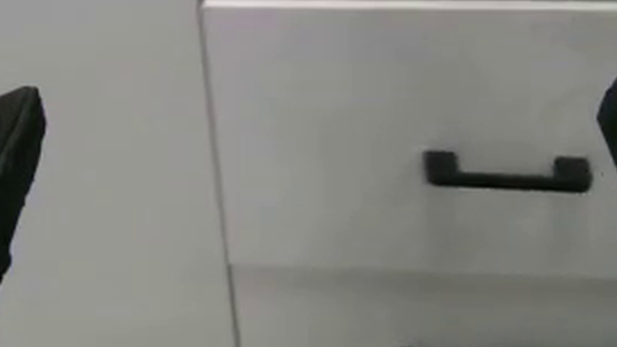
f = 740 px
Which is nearer in depth, the white drawer fronts at (529, 75) or the spot at pixel (17, 305)? -> the white drawer fronts at (529, 75)
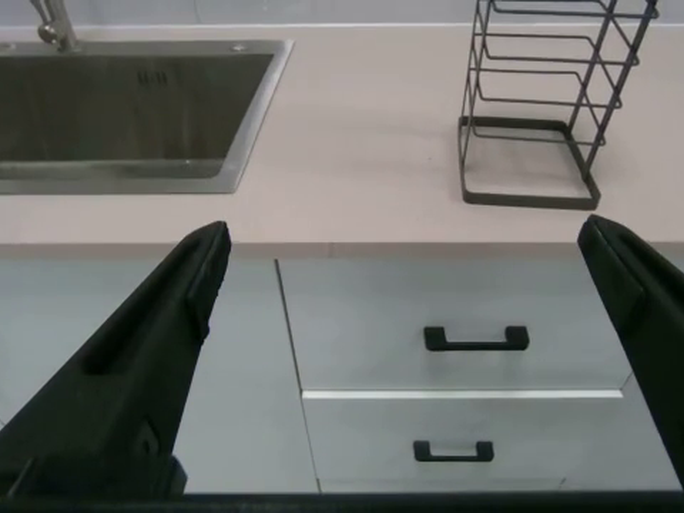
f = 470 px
Which is nearer in depth, the spot at pixel (517, 433) or the spot at pixel (368, 163)? -> the spot at pixel (368, 163)
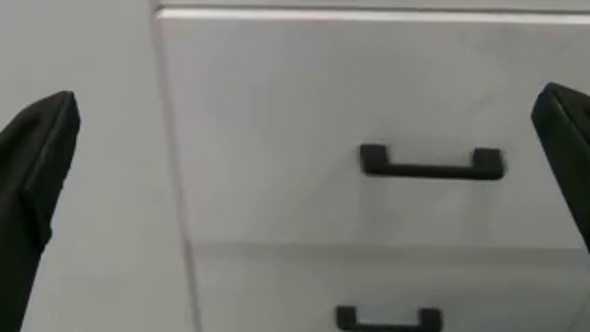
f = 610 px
Which is nearer in depth, the spot at pixel (89, 305) or the spot at pixel (229, 34)? -> the spot at pixel (229, 34)
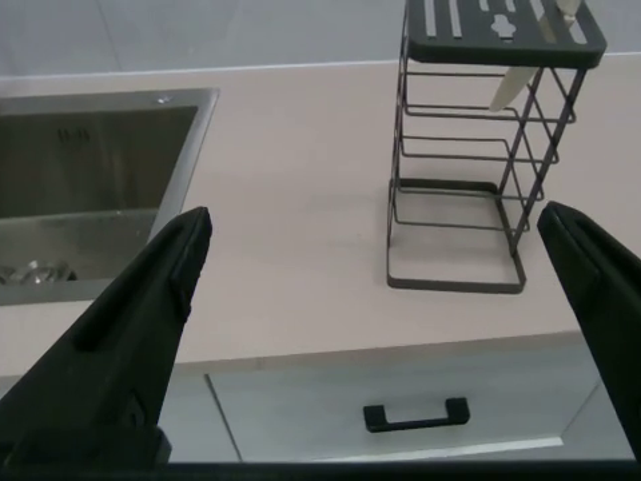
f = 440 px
Which is nearer in depth, the spot at pixel (47, 394) or the drawer handle at (417, 416)? -> the spot at pixel (47, 394)
